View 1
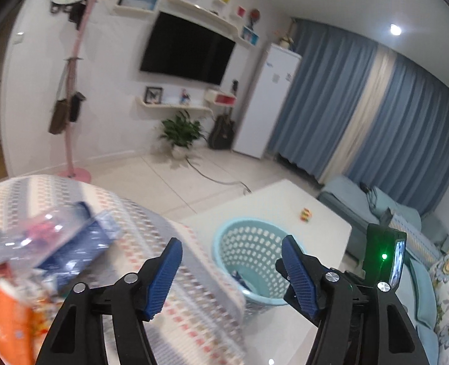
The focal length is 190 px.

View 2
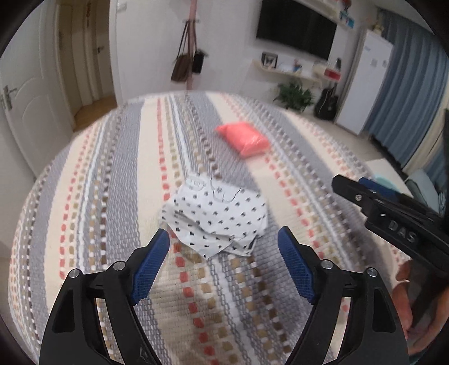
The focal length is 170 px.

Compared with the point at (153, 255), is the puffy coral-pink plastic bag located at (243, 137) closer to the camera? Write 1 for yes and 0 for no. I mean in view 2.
0

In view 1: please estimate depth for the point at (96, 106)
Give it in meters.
1.30 metres

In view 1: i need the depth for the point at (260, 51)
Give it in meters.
2.26 metres

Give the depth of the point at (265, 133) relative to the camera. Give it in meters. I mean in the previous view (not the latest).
2.62 metres

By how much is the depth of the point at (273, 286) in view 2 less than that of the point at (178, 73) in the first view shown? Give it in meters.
1.54 metres

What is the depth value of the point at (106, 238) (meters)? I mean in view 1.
0.19 metres

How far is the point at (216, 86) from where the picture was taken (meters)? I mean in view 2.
1.58 metres

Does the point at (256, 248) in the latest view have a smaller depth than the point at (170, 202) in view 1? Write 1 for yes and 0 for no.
1

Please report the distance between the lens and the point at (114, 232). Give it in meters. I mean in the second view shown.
0.13 metres

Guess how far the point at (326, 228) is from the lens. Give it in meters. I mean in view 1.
1.06 metres

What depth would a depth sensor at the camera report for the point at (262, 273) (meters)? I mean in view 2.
0.13 metres

